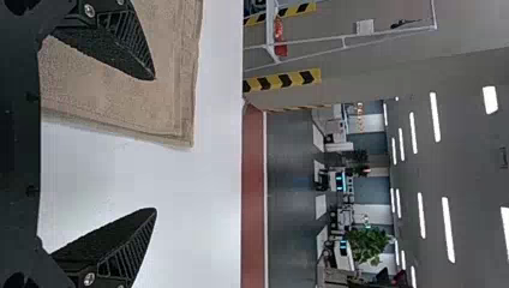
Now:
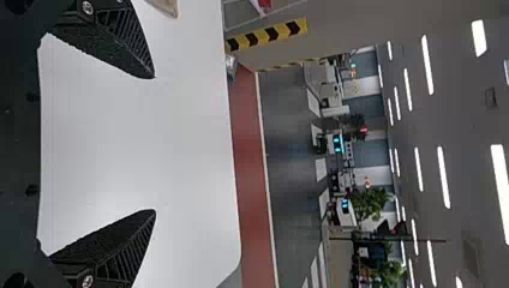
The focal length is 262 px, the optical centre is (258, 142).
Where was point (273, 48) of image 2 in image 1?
[285, 94]
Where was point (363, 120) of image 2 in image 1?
[366, 156]
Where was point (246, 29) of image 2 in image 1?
[260, 73]
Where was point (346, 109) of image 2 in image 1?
[350, 146]
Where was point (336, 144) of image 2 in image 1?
[338, 182]
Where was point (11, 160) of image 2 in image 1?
on the gripper
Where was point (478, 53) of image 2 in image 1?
[488, 111]
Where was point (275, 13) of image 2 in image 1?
[290, 62]
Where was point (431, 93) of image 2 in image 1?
[437, 140]
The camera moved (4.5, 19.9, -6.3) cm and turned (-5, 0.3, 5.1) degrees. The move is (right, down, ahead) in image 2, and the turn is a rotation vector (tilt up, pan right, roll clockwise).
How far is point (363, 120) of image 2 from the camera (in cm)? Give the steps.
Match in image 1: (366, 156)
Lens distortion: small
Corrected for the turn = (366, 156) rotated by (5, -0.3, -5.1) degrees = (364, 124)
Disparity in y = 124 − 120 = 4 px, too small to triangulate
Depth by eye ≈ 1074.3 cm
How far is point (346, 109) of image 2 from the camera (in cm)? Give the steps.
Match in image 1: (350, 146)
Lens distortion: small
Corrected for the turn = (350, 146) rotated by (5, -0.3, -5.1) degrees = (348, 115)
Disparity in y = 115 − 109 = 6 px, too small to triangulate
Depth by eye ≈ 893.2 cm
